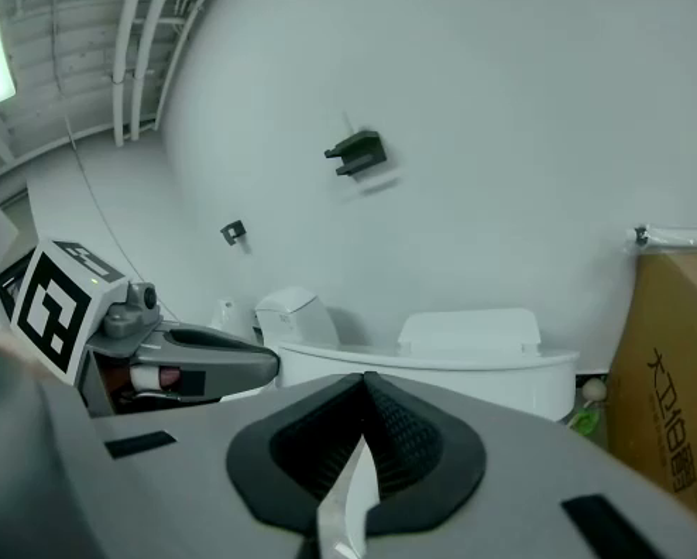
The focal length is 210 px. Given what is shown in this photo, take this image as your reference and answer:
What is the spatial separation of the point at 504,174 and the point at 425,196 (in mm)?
243

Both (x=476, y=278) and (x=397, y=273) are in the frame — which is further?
(x=397, y=273)

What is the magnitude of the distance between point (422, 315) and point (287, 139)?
0.891 m

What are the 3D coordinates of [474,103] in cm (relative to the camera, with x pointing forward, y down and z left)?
(40.1, -46.0, -32.4)

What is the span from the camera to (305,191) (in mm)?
885

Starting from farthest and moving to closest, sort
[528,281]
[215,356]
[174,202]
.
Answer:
[174,202], [528,281], [215,356]

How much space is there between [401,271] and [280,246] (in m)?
0.736

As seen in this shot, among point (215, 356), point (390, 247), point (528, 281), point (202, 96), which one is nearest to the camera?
point (215, 356)

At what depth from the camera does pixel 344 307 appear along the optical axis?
1.130m

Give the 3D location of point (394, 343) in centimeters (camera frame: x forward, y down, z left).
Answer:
(105.7, 33.1, -23.1)

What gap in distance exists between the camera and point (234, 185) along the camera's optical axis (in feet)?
3.896

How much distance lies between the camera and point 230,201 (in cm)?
130.0

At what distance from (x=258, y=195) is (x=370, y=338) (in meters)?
0.995

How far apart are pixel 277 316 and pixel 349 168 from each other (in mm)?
699

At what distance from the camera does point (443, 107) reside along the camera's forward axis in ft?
1.479

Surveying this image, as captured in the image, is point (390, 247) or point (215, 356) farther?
point (390, 247)

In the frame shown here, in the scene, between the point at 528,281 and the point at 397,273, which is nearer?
the point at 528,281

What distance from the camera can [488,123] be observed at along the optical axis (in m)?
0.409

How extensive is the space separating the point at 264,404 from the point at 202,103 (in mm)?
1765

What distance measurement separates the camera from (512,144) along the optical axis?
15.83 inches

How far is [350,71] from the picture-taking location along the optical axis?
519 mm

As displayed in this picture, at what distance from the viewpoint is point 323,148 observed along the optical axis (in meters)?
0.729

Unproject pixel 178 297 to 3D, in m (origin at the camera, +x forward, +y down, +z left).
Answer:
(1.851, 0.190, 1.699)
